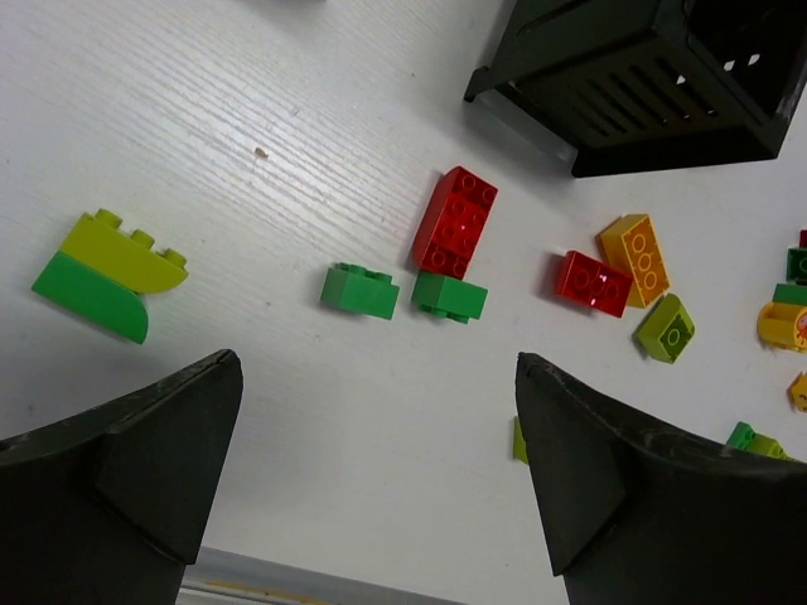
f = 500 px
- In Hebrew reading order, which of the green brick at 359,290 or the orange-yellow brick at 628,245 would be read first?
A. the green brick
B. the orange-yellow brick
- B
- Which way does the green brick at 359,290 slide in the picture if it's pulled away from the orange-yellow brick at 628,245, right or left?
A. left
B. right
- A
